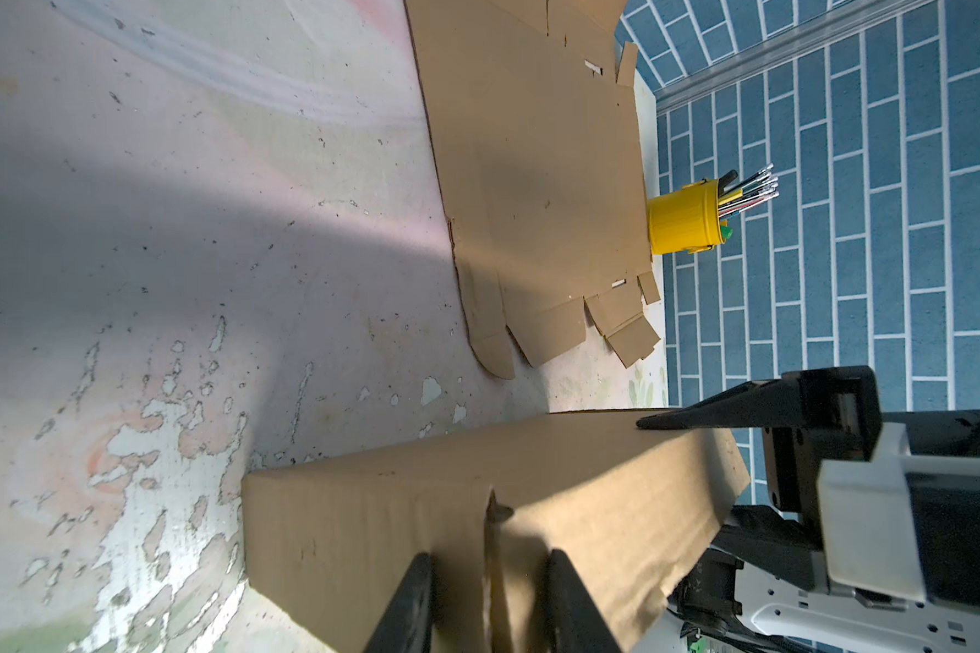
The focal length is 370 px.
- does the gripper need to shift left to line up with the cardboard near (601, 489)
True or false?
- false
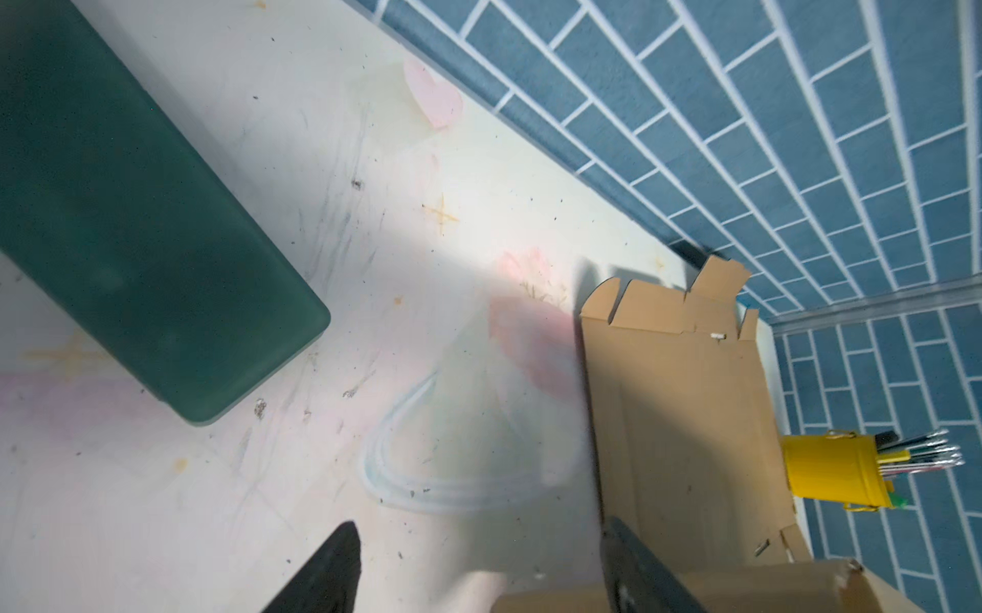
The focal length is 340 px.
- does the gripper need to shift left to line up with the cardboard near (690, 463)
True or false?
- false
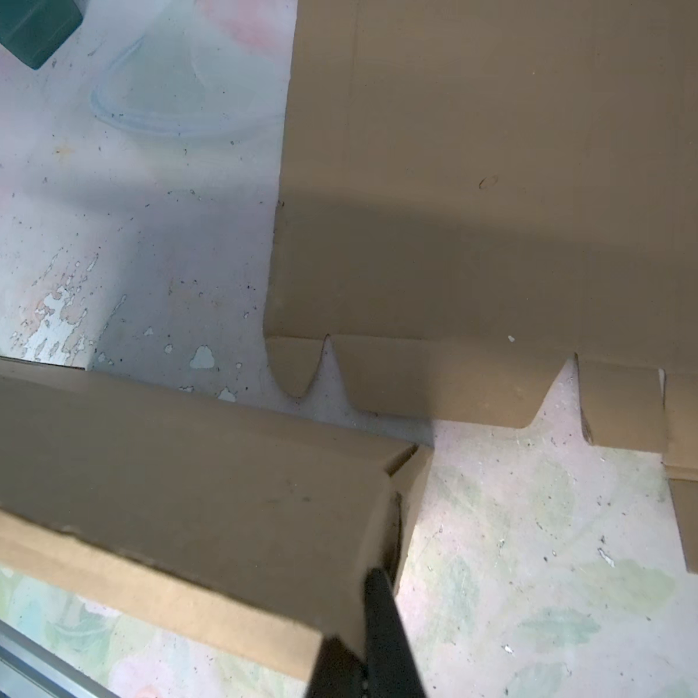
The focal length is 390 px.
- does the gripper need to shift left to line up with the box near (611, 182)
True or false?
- false
